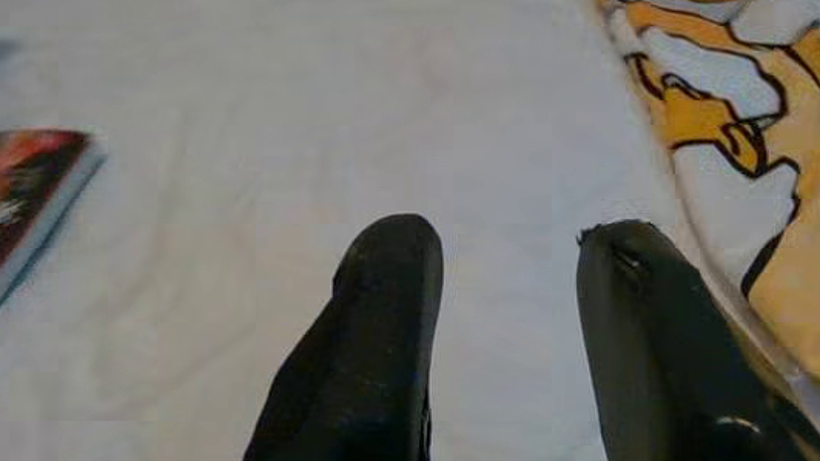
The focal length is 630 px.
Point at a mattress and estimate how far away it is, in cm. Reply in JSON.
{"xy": [315, 33], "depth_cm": 50.3}
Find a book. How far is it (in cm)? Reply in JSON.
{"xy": [23, 176], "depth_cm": 35.1}
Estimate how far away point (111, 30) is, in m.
0.50
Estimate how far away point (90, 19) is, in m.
0.52
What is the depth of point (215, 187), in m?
0.37
